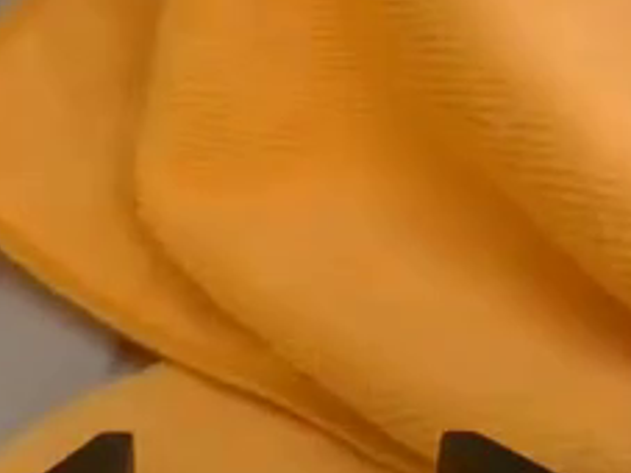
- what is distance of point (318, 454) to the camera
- Around 6.1 in.
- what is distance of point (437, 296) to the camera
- Around 6.0 in.
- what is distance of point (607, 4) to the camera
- Around 6.2 in.
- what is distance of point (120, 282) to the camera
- Around 6.3 in.
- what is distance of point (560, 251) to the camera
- Around 6.0 in.
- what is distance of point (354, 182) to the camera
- Around 6.4 in.
